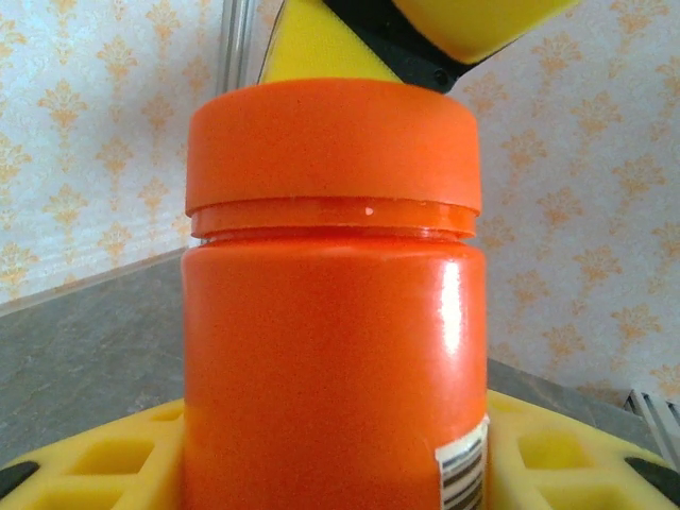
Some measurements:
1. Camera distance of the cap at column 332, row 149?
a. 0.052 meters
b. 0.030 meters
a
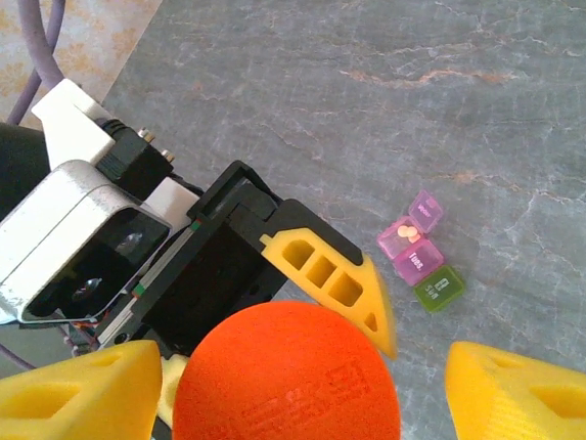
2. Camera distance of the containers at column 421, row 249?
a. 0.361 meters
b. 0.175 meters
a
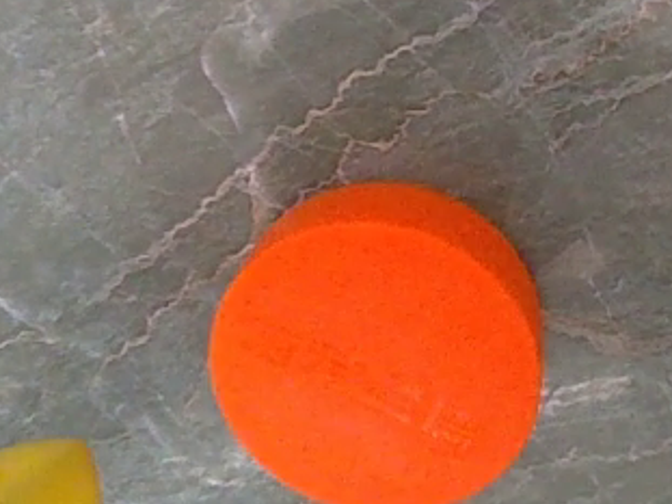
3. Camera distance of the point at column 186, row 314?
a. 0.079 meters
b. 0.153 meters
b
